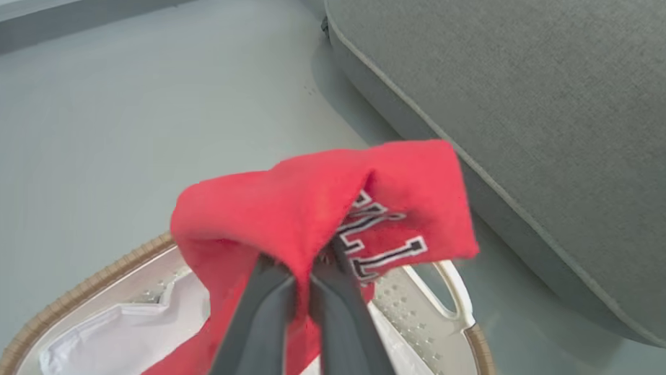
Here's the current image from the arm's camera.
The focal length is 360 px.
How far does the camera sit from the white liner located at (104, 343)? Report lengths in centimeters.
22.6 centimeters.
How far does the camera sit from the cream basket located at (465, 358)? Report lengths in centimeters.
26.3 centimeters.
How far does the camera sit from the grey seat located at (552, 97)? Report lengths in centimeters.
30.5 centimeters.
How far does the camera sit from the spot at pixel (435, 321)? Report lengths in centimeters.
28.4 centimeters.
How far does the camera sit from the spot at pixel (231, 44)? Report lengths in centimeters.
54.3 centimeters.
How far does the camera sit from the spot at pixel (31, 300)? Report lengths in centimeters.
30.7 centimeters.
